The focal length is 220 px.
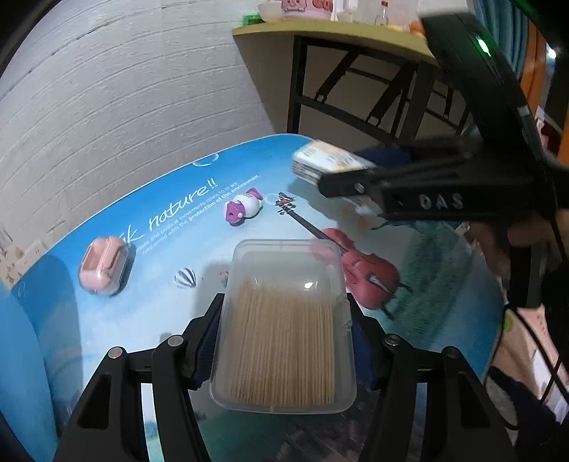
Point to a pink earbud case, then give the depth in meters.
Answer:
(103,270), 0.113 meters

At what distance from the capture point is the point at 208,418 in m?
0.085

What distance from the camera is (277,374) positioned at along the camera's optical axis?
0.279 ft

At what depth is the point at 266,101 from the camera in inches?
25.71

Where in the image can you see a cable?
(529, 327)

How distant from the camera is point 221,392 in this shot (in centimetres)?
7.7

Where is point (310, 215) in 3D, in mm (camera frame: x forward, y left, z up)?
(186, -23, 22)

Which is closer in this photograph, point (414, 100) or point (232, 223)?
point (232, 223)

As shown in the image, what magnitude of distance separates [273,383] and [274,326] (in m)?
0.030

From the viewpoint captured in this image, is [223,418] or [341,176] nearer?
[223,418]

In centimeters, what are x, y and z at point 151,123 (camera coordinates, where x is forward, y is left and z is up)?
(46.6, 37.1, 33.0)

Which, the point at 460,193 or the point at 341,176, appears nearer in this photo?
the point at 460,193

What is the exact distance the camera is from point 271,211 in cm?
18.8

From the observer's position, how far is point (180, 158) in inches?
23.92

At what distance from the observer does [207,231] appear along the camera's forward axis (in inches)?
6.70

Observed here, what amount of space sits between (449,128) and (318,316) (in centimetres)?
134.9

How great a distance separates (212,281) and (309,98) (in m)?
0.616

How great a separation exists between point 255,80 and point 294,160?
0.621 meters

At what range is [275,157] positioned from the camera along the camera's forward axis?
0.249 metres
